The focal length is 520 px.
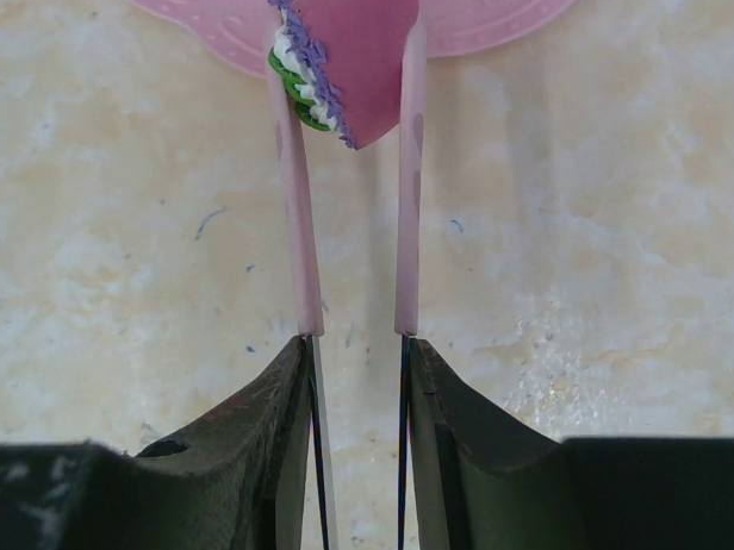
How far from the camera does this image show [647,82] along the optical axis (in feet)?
0.674

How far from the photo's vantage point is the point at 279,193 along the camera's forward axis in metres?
0.224

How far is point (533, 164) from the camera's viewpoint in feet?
0.693

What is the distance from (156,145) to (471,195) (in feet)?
0.459

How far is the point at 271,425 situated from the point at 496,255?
148 millimetres

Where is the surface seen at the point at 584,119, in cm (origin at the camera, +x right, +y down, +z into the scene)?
(8.9, -6.4, 20.9)

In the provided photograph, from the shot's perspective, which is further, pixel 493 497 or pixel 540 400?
pixel 540 400

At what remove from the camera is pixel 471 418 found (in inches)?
3.38

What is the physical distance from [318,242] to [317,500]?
112 millimetres

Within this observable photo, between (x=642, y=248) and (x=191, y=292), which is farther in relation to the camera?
(x=191, y=292)

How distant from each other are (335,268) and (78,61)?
0.494 ft

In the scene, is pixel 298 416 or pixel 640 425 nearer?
pixel 298 416

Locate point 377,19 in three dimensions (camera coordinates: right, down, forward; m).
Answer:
(0.003, -0.068, 0.136)

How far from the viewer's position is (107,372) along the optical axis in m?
0.234

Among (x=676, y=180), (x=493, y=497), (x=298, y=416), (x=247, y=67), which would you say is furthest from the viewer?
(x=247, y=67)

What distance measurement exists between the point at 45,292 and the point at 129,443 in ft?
0.259

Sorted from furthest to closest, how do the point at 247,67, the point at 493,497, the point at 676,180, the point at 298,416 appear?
the point at 247,67 → the point at 676,180 → the point at 298,416 → the point at 493,497

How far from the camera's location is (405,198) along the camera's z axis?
0.534ft

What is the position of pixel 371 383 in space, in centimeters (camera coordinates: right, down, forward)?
(0.2, 4.6, 22.0)

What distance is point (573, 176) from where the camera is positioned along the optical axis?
209 mm

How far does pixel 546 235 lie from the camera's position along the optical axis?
0.691 ft

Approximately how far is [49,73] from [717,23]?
28.8cm

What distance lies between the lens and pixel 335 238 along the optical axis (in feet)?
0.726
